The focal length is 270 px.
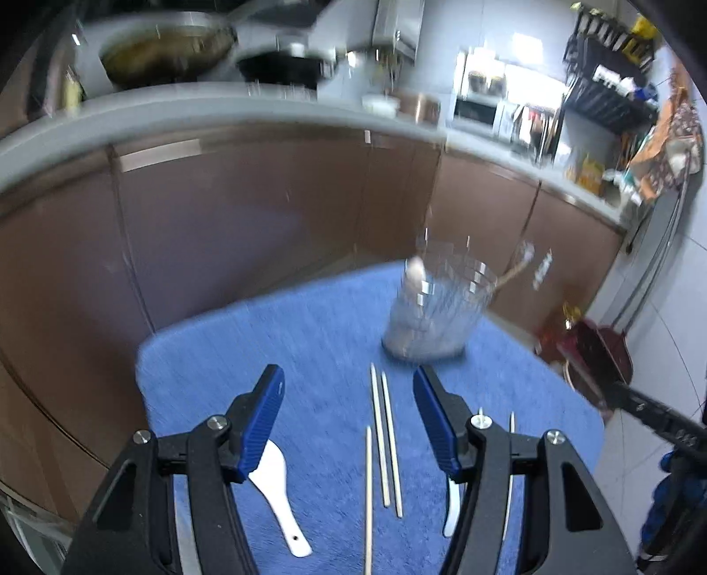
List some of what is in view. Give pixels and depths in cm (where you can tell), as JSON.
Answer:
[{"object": "white spoon", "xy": [279, 491], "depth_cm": 21.0}, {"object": "blue towel", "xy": [309, 336], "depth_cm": 40.2}, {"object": "clear holder", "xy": [435, 310]}]

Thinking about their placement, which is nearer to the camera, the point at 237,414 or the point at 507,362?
the point at 237,414

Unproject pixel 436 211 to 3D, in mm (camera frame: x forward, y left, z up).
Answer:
(1152, -395, 393)

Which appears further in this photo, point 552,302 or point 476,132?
point 476,132

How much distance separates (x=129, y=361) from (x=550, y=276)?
1.38m

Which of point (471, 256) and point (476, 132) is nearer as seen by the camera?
point (471, 256)

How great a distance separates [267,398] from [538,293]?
1.27 metres

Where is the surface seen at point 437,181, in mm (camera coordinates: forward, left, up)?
(1082, -390, 518)

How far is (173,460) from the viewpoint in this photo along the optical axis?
0.06 meters

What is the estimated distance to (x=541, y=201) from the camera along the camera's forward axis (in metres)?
0.84

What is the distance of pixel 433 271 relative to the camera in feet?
1.15

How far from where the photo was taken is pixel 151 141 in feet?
0.70

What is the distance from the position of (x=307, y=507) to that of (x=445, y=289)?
1.000 feet

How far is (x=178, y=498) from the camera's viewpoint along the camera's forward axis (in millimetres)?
179

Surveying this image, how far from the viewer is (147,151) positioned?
0.22 m

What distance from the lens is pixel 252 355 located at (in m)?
0.36

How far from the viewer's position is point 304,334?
404 mm

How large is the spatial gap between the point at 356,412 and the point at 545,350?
3.392 ft
